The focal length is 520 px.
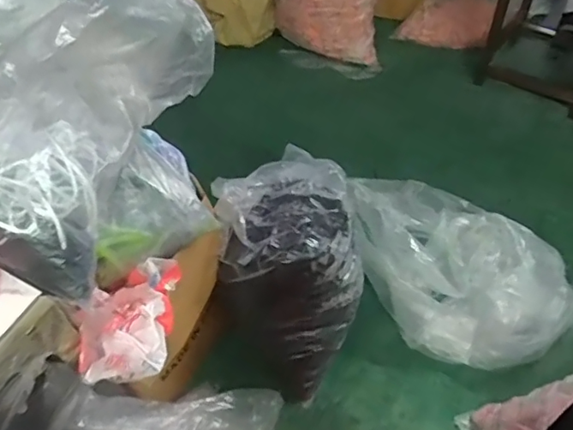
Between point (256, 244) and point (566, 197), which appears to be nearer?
point (256, 244)

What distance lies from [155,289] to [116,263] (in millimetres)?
80

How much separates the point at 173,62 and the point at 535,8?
1827 millimetres

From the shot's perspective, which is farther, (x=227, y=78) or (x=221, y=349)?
(x=227, y=78)

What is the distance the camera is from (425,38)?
7.216 feet

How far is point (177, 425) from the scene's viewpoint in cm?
97.9

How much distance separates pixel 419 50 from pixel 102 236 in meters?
1.65

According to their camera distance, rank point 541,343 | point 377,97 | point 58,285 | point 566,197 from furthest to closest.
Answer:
point 377,97 → point 566,197 → point 541,343 → point 58,285

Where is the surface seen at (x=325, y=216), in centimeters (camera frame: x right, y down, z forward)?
(8.5, 0.3, 114.4)

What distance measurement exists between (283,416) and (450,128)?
46.16 inches

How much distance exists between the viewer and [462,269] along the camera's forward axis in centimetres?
135.3

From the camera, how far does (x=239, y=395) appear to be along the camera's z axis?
1.13m

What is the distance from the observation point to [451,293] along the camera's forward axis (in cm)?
130.0

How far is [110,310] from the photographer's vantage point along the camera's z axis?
806 mm

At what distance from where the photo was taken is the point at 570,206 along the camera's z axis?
5.358 feet

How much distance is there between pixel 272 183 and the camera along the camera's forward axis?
126.9 cm

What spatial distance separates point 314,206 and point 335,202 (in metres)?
0.05

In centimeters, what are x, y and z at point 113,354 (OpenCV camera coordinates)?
(-26.4, 21.3, 78.7)

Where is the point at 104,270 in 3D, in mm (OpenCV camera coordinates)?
(-309, 94, 873)

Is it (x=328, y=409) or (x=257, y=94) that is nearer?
(x=328, y=409)

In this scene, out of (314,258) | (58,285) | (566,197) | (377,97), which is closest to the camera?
(58,285)

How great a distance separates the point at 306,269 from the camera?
1100 millimetres

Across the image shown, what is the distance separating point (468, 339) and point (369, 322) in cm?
24.9
